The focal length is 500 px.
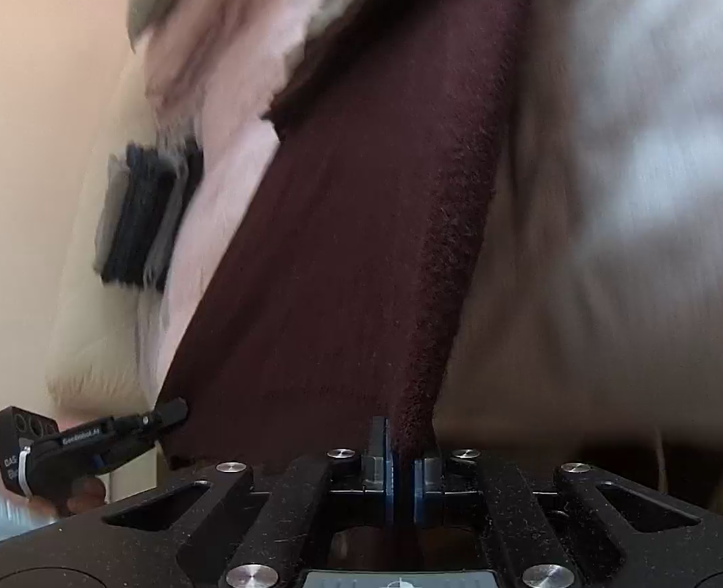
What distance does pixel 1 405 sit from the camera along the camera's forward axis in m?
1.187

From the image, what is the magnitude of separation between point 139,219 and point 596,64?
0.985 metres

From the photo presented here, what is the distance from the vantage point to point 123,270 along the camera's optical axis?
1038 millimetres

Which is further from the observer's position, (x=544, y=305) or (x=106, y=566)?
(x=544, y=305)

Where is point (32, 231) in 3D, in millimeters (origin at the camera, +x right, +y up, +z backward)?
(-1023, 202, -1307)

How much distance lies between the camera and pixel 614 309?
200mm

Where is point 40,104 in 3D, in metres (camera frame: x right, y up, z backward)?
(-1.077, 0.635, -1.342)

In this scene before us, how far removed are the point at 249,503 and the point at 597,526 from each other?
0.060 meters

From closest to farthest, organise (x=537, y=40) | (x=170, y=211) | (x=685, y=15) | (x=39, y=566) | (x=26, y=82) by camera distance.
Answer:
(x=39, y=566) → (x=685, y=15) → (x=537, y=40) → (x=170, y=211) → (x=26, y=82)

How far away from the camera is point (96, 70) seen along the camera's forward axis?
145.4cm

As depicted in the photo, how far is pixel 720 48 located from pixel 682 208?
0.081 metres

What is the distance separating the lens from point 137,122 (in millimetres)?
1335

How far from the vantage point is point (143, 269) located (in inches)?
41.61

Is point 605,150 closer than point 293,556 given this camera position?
No

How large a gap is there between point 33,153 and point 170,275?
0.839 meters

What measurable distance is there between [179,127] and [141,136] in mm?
185

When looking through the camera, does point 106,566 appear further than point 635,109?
No

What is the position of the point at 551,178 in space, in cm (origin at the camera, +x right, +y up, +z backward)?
(9.5, 5.9, -23.7)

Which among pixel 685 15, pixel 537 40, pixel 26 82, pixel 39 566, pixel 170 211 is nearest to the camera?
pixel 39 566

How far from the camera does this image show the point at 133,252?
102.9cm

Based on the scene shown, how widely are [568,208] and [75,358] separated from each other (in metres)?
1.343

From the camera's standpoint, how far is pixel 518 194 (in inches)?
9.95

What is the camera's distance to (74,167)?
1.398 metres
